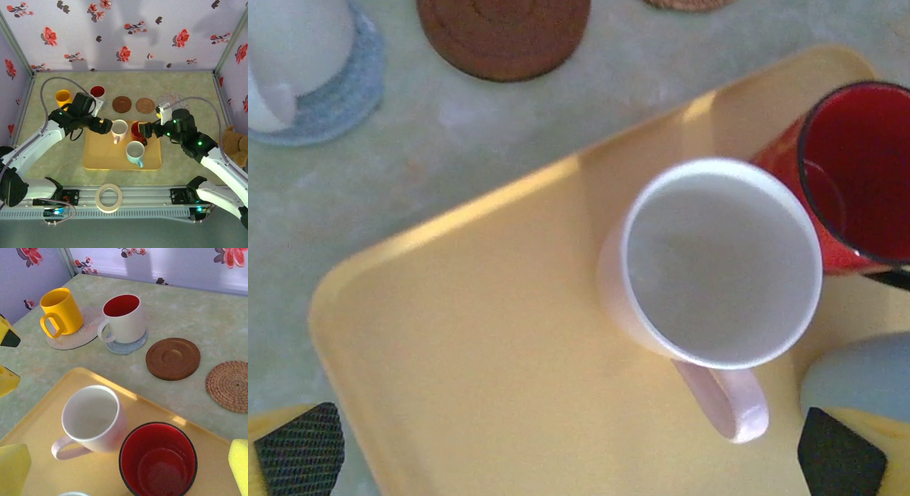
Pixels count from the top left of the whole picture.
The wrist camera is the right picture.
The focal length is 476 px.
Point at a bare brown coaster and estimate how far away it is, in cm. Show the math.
Position in the image: (501, 12)
Opposite edges: (421, 22), (586, 22)
Size in pixels = 586 - 421 = 165 px
Actual size ≈ 10.2 cm
Distance from the camera = focal length × actual size / size in pixels = 476 × 10.2 / 165 = 29.4 cm
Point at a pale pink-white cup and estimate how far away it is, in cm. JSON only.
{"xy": [721, 266], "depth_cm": 24.0}
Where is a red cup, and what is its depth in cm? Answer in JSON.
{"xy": [878, 173], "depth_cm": 26.4}
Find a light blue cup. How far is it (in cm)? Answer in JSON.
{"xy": [889, 379], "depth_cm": 20.3}
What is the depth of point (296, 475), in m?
0.084
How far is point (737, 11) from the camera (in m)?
0.324
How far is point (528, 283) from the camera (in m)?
0.271
